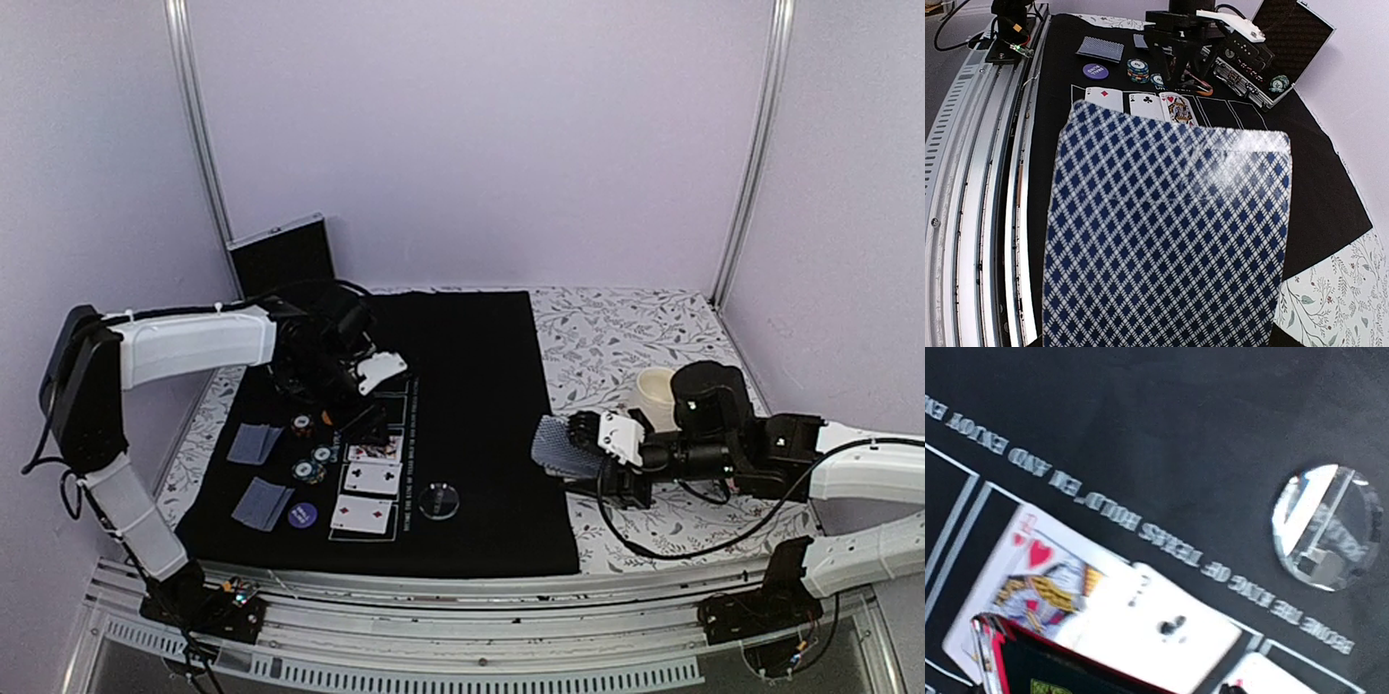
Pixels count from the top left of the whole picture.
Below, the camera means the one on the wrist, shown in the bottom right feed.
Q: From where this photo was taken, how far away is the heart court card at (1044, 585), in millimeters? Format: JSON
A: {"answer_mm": 160}
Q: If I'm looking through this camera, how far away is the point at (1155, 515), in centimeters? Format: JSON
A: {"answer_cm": 16.8}
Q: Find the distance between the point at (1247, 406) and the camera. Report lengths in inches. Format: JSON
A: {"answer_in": 6.7}
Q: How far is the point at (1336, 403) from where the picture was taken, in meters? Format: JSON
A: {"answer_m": 0.176}
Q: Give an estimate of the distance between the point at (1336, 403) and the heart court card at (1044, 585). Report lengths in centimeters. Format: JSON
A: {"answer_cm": 16.5}
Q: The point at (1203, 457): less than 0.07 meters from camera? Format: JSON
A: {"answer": false}
